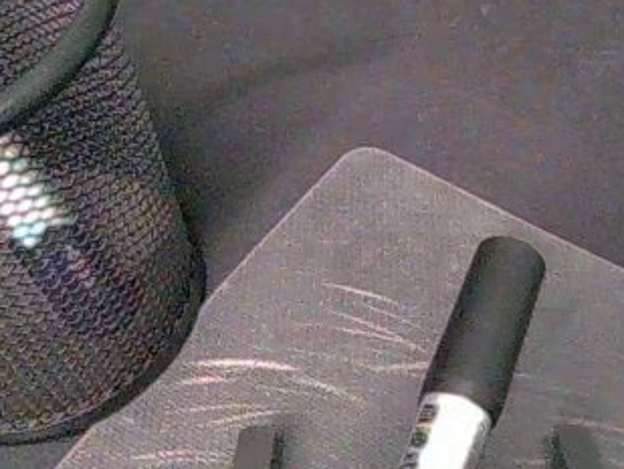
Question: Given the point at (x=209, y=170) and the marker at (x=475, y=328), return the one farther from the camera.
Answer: point at (x=209, y=170)

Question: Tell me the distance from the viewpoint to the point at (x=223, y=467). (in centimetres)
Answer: 19.0

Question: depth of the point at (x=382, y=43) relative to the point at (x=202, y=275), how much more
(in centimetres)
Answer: 5.5

